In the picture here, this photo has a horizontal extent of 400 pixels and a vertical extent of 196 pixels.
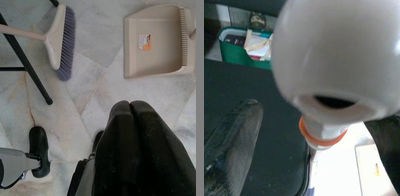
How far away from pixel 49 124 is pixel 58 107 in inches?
2.96

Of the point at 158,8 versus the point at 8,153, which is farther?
the point at 158,8

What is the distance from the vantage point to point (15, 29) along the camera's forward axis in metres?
0.411

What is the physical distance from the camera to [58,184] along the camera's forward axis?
653 mm

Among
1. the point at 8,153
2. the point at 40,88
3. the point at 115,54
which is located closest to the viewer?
the point at 8,153

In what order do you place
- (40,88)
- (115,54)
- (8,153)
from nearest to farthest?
(8,153) < (40,88) < (115,54)

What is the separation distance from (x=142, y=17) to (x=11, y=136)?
71.9 centimetres

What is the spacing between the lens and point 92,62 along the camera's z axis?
0.677 m

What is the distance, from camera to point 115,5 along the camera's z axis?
68.3 centimetres

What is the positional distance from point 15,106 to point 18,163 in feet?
1.085

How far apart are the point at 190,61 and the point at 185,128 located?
9.95 inches

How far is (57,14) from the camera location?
589 millimetres

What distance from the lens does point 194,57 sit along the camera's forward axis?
1.785ft

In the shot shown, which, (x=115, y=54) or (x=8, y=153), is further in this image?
(x=115, y=54)

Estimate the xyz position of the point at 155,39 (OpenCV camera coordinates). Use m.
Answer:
(0.223, -0.226, 0.632)

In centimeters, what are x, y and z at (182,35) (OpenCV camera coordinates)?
(28.5, -21.4, 54.4)

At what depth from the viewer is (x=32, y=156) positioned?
54.2 cm

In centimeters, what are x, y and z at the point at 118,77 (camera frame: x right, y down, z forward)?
(8.0, -8.0, 65.6)

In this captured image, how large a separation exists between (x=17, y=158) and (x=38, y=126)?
0.807 ft

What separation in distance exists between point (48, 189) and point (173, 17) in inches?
31.90

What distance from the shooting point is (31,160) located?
20.41 inches

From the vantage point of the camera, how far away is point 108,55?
2.196 feet

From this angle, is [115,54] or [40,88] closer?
[40,88]
